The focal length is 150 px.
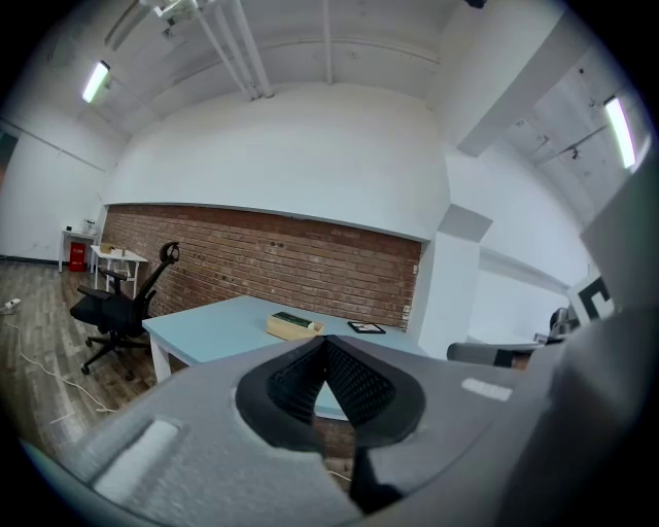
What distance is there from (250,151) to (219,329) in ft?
4.521

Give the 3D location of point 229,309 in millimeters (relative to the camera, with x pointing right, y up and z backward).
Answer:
(-561, -272, -781)

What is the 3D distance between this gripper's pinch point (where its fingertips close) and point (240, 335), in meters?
0.630

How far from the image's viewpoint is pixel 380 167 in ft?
3.438

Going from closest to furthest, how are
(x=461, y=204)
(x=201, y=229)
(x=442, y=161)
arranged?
(x=461, y=204) < (x=442, y=161) < (x=201, y=229)

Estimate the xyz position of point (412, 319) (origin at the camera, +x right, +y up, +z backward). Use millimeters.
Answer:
(637, -438, -1052)

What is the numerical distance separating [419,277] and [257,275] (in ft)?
4.121

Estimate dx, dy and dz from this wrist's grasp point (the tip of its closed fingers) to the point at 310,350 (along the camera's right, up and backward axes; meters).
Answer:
(-0.019, -0.003, 0.020)

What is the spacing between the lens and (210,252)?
47.27 inches

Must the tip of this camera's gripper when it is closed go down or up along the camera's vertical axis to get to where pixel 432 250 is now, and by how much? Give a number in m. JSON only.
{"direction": "up", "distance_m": 0.131}

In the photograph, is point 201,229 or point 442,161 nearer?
point 442,161

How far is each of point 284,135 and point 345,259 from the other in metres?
1.191

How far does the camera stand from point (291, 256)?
45.95 inches

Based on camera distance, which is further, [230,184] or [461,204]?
[230,184]

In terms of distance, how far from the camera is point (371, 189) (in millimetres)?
1039

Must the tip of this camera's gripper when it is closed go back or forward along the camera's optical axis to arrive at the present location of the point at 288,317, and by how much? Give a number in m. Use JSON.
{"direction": "forward", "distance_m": 0.557}

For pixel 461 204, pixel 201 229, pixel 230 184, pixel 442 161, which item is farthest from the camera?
pixel 201 229

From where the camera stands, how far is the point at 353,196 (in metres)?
1.040

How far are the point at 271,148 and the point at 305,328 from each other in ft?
4.506

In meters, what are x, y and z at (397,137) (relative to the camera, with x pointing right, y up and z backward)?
(0.603, 1.072, -1.062)

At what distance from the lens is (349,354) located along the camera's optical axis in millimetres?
82

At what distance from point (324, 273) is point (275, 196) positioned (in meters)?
0.681

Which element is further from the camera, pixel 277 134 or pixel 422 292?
pixel 277 134

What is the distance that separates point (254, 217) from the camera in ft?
3.945

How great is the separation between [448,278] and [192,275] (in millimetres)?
2132

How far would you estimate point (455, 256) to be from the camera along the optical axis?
3.037ft

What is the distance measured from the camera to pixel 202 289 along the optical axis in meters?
1.179
